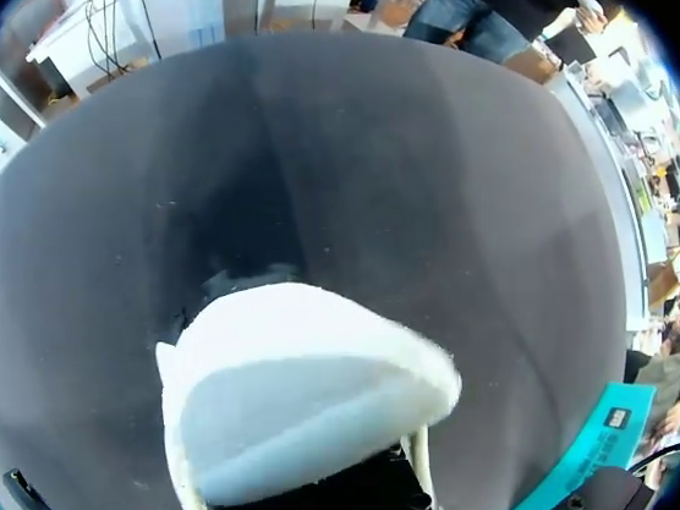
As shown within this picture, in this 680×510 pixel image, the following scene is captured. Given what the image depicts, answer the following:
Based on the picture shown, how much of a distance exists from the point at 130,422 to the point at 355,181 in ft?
0.74

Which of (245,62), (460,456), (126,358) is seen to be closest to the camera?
(126,358)

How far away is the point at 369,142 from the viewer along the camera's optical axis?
0.594 feet

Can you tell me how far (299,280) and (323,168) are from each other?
0.08 metres

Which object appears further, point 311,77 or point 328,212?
point 311,77

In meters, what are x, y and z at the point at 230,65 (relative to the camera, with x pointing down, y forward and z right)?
(-0.171, 0.169, -0.091)

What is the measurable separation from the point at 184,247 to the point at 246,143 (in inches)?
3.18

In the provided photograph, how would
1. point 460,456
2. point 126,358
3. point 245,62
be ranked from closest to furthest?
point 126,358 → point 460,456 → point 245,62

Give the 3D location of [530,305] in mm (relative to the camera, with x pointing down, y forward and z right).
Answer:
(43, 197, 185)

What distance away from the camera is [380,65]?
208 mm

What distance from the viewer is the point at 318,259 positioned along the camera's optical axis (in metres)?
0.15

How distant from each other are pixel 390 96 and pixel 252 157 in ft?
0.45

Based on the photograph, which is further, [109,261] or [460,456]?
[460,456]

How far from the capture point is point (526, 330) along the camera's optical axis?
0.626 ft

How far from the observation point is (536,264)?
20.9 cm

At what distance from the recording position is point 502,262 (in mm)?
194

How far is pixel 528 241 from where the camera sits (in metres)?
0.21

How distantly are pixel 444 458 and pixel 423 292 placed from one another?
0.460ft

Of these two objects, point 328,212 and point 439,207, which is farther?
point 439,207

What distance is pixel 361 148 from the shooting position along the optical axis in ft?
0.58

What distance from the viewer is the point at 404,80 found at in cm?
21.1

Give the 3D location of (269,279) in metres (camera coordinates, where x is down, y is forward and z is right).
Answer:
(0.014, 0.144, -0.040)

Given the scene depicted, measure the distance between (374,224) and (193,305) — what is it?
123 millimetres
